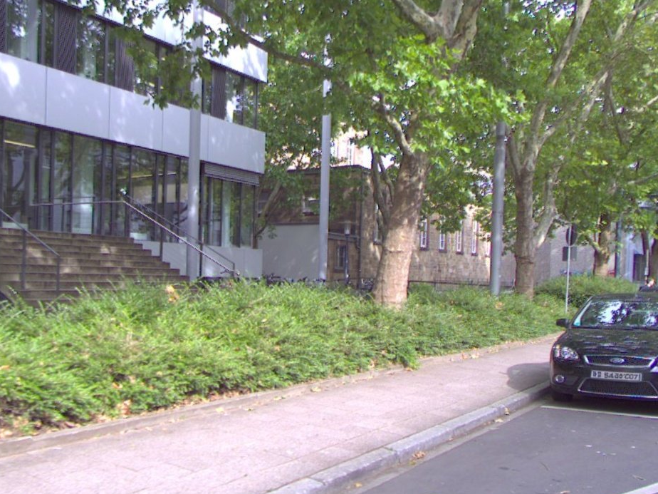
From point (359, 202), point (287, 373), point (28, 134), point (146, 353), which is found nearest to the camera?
point (146, 353)

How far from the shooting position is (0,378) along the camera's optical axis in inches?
199

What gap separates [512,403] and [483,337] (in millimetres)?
5671

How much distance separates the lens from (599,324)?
9.87m

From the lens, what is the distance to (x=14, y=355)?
5506 mm

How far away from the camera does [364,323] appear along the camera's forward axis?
10735 millimetres

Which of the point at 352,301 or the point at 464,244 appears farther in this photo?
the point at 464,244

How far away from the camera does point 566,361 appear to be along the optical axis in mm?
9361

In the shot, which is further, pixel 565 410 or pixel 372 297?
pixel 372 297

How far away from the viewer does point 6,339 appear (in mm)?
5909

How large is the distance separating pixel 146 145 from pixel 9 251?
1096 cm

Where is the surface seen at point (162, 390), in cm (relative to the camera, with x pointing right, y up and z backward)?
(-158, -131, -651)

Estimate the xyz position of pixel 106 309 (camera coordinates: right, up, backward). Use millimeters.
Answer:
(-2533, -673, -7793)

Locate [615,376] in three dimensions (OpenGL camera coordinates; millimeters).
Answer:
(3561, -1581, -9348)

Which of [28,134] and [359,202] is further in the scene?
[359,202]

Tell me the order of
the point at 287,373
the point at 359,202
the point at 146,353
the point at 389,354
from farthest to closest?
the point at 359,202 > the point at 389,354 > the point at 287,373 > the point at 146,353

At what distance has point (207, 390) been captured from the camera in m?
7.21

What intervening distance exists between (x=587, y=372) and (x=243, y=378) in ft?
14.0

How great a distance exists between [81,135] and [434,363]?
50.7 ft

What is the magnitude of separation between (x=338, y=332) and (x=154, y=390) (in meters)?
4.08

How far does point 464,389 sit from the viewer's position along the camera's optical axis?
9.52 m

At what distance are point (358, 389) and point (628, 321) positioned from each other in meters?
3.92

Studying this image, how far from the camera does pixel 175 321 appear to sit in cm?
787
